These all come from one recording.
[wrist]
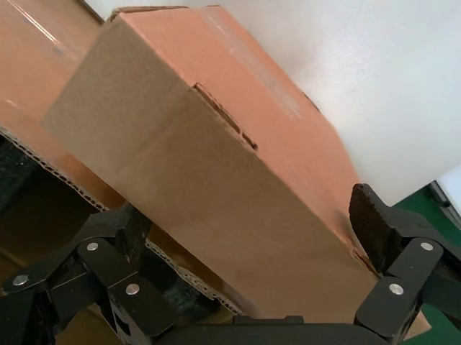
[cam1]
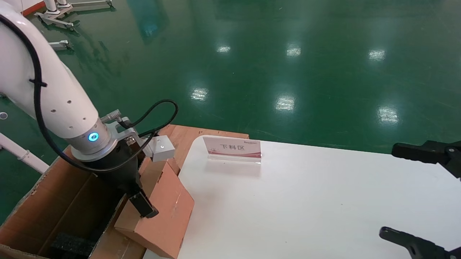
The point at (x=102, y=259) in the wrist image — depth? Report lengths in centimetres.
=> 9.9 cm
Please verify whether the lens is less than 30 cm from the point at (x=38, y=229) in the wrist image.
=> no
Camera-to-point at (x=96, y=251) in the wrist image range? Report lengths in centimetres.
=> 10.3 cm
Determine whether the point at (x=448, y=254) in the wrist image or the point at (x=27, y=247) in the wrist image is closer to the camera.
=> the point at (x=448, y=254) in the wrist image
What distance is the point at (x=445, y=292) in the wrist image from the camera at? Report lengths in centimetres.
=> 10.0 cm
